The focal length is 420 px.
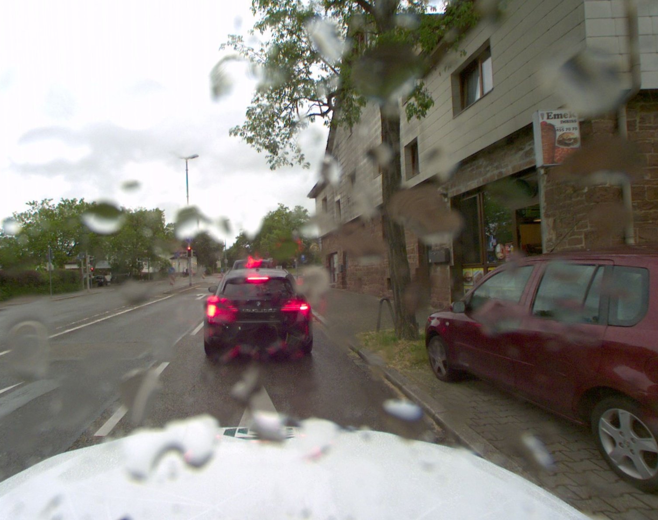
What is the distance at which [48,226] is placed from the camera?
46.2m

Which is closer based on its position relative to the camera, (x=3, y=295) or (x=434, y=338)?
(x=434, y=338)

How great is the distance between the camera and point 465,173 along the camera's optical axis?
436 inches

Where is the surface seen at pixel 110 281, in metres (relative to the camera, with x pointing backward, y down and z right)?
(-53.70, 2.85, -30.22)

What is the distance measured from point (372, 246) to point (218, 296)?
40.6ft

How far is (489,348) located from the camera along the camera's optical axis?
175 inches

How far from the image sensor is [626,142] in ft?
24.9

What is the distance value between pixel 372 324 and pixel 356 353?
2713 millimetres

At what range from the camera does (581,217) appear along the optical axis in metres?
7.78

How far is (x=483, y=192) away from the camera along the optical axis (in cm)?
1088

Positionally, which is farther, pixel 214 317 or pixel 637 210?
pixel 637 210

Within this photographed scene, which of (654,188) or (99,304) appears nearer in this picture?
(654,188)

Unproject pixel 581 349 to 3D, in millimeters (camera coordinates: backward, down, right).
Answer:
(-3368, 627, 1728)

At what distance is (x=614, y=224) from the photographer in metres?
7.52

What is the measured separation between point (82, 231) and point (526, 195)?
5356cm

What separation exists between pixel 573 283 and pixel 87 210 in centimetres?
5936

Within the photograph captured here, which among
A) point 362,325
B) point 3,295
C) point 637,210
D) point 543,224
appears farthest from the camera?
point 3,295

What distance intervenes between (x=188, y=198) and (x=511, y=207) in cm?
2745

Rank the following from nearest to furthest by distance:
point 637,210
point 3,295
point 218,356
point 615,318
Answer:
point 615,318, point 218,356, point 637,210, point 3,295

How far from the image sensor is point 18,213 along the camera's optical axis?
49.2 meters

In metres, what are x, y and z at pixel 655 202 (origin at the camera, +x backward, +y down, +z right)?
(-7.68, -0.88, 4.95)

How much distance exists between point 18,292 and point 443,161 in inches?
998

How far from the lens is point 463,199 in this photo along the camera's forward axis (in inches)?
457
